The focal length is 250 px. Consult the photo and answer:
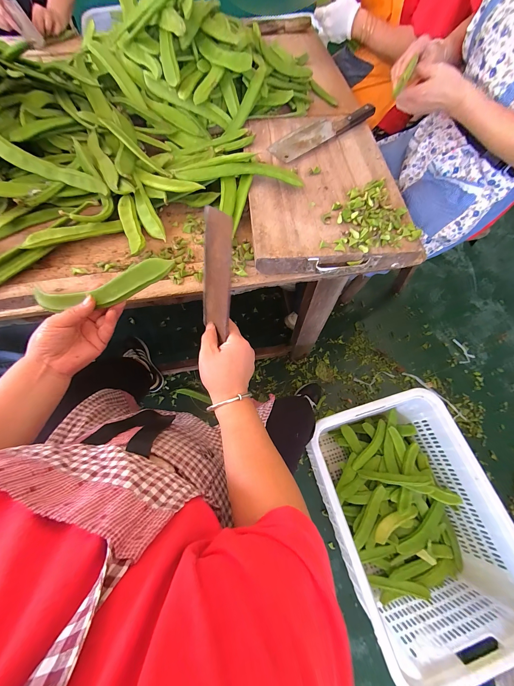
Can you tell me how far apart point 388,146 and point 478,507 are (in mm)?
1109

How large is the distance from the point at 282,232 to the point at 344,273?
0.468ft

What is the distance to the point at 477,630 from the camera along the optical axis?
0.645 metres

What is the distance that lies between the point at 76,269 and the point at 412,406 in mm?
1039

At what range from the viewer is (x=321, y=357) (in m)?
1.176

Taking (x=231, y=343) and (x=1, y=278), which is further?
(x=1, y=278)

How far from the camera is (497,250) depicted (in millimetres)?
1585

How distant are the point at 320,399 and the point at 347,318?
0.451 meters

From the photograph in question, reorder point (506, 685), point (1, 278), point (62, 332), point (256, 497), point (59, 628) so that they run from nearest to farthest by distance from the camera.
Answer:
point (59, 628) → point (256, 497) → point (62, 332) → point (1, 278) → point (506, 685)

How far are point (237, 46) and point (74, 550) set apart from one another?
0.934 metres

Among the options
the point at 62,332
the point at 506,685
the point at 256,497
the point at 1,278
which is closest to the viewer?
the point at 256,497

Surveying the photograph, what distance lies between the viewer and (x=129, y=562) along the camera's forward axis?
155 mm

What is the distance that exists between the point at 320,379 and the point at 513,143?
87.2cm

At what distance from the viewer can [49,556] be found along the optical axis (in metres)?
0.152

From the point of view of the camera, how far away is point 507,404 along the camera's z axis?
113.6 cm

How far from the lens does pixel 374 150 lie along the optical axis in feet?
1.965

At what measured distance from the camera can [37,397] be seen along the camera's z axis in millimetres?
331

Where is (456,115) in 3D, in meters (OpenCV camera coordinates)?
(0.409, -0.466, 0.523)

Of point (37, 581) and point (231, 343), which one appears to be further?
point (231, 343)

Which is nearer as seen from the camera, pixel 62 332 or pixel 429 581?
pixel 62 332

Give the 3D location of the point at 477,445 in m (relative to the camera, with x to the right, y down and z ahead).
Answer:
(0.917, 0.425, 1.059)

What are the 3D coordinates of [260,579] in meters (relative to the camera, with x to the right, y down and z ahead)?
(0.002, 0.163, 0.176)

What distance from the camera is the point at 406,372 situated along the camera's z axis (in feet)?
3.813
